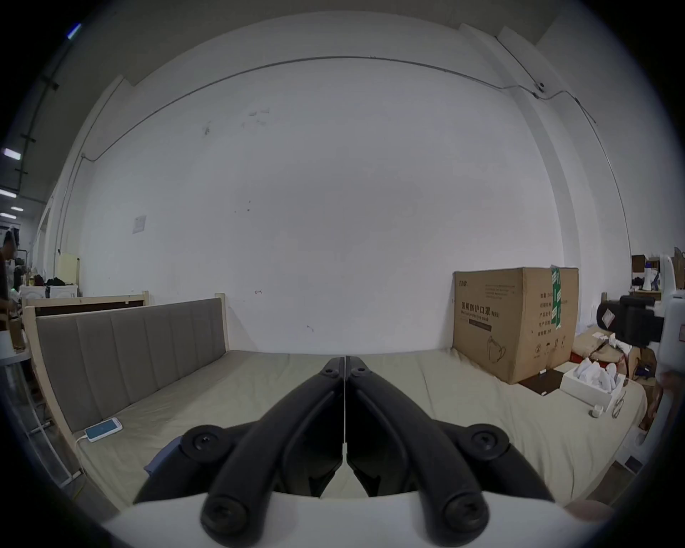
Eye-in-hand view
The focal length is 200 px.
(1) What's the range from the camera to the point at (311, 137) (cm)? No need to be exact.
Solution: 125
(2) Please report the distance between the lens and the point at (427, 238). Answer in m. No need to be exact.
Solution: 1.22
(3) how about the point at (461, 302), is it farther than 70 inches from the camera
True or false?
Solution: false
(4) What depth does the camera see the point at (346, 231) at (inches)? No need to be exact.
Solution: 48
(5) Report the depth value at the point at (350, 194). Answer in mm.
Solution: 1231
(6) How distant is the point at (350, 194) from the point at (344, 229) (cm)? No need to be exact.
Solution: 24
